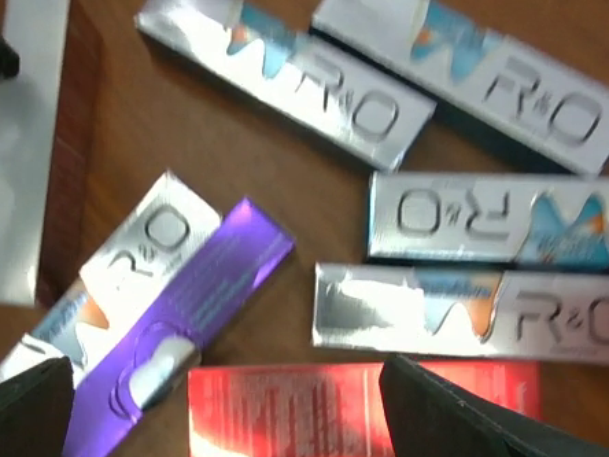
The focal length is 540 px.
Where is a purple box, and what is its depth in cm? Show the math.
Location: (147, 362)
Edge pixels: (140, 319), (191, 363)
Size in the image = sqrt((191 - 140)^2 + (363 - 319)^2) = 67 px
Real size ≈ 3.9 cm
Distance from the camera = focal length * real size / size in the image = 540 * 3.9 / 67 = 31.4 cm
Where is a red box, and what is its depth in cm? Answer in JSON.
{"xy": [279, 413], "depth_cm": 30.6}
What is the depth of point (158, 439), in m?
0.35
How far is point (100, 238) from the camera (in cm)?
36.8
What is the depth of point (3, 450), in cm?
10.5
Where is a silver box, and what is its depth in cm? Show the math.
Location: (339, 98)
Edge pixels: (263, 102), (301, 34)
Size in the image = sqrt((301 - 263)^2 + (102 - 34)^2) = 78 px
Real size ≈ 4.7 cm
Distance from the camera = focal length * real size / size in the image = 540 * 4.7 / 78 = 32.5 cm
